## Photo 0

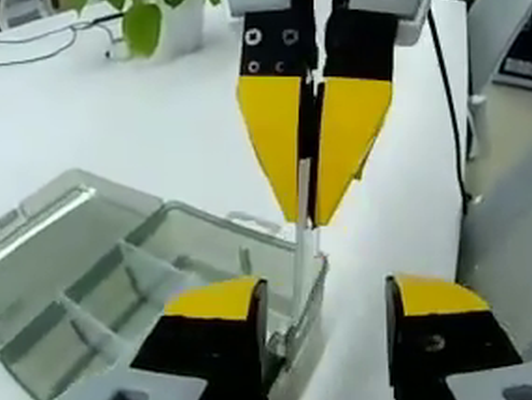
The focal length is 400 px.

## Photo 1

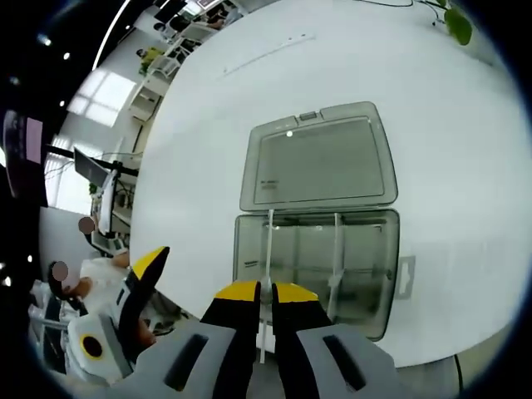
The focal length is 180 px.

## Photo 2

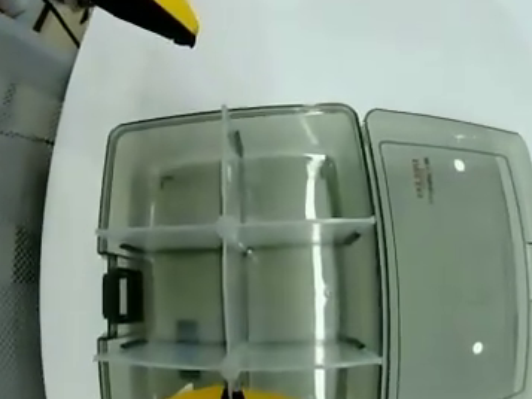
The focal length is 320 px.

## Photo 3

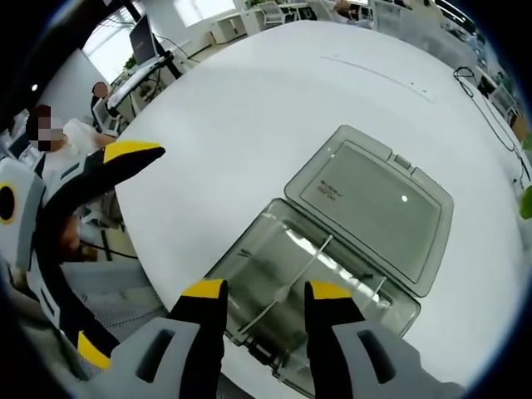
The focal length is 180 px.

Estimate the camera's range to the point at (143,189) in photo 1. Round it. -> 51 centimetres
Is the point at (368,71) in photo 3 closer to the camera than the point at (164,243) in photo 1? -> yes
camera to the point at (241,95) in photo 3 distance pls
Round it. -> 29 centimetres
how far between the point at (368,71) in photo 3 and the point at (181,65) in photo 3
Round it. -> 287 centimetres
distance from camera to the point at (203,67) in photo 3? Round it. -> 45 centimetres
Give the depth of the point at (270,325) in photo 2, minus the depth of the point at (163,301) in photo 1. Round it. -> -66 centimetres
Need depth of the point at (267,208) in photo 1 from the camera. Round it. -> 19 centimetres
